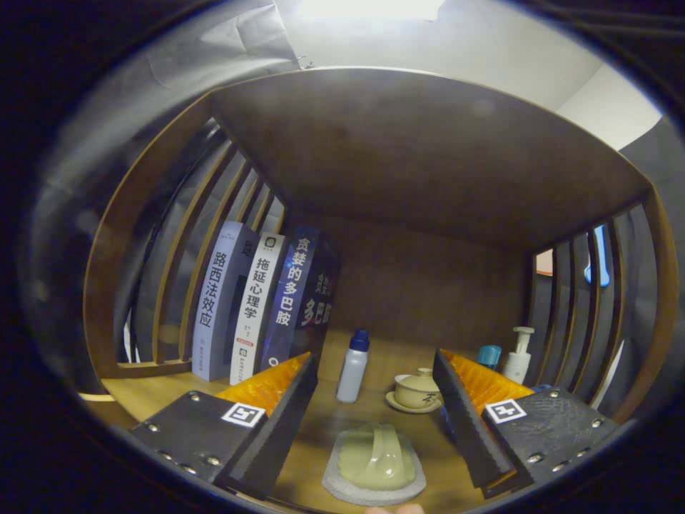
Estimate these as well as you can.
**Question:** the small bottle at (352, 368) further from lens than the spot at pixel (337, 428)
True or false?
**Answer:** True.

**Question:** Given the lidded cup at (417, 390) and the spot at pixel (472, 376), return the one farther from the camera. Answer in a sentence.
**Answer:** Given the lidded cup at (417, 390) and the spot at pixel (472, 376), the farther one from the lens is the lidded cup at (417, 390).

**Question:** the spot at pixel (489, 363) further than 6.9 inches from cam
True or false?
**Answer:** True.

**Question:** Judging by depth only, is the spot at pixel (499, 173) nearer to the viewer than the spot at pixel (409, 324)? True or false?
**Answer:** True.

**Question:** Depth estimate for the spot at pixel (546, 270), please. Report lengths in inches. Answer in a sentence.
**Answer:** The picture puts the spot at pixel (546, 270) at a depth of 12.8 inches.

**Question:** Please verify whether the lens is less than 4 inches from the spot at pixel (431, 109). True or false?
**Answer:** False.

